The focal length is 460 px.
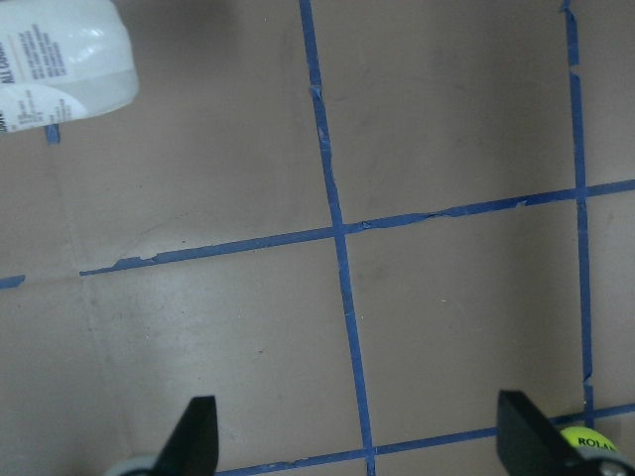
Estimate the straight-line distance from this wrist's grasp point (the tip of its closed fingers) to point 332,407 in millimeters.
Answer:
332

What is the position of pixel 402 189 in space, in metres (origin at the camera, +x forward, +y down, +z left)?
(0.434, -0.043, -0.075)

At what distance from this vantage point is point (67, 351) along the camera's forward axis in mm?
448

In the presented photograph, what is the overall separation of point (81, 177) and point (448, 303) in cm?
36.9

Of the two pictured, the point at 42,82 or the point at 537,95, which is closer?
the point at 42,82

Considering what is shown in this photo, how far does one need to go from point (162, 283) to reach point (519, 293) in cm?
35.1

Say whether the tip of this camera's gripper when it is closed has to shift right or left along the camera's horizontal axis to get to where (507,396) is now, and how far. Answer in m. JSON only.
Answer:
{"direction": "right", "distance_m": 0.045}

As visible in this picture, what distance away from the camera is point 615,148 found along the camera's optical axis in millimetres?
436

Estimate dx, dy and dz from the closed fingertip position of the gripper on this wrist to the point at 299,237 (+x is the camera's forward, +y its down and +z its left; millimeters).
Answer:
(278, -58, 34)

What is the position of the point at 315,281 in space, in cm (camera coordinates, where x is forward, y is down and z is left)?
(44.6, 4.5, 0.8)

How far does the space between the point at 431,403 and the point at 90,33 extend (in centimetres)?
43.7

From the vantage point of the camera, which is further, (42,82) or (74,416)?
(74,416)

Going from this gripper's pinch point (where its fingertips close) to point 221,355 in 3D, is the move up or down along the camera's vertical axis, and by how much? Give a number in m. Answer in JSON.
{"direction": "down", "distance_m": 0.060}

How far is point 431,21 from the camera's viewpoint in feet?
1.341

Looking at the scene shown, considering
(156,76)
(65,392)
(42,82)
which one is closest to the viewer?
(42,82)

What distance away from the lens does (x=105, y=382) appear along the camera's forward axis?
0.455 m

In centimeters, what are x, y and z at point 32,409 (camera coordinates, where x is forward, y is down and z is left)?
(45.6, 17.5, 29.2)

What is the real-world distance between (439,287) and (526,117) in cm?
18.0

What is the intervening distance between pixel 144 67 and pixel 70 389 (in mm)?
319

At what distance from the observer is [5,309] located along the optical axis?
0.438 metres

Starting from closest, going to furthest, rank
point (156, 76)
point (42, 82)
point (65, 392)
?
1. point (42, 82)
2. point (156, 76)
3. point (65, 392)

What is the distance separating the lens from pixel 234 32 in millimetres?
403

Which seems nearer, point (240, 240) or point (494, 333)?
point (240, 240)

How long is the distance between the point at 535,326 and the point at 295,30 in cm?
37.0

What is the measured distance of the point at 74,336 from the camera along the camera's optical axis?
1.461 feet

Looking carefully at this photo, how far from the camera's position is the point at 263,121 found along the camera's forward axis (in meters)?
0.418

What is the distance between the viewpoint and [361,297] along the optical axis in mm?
451
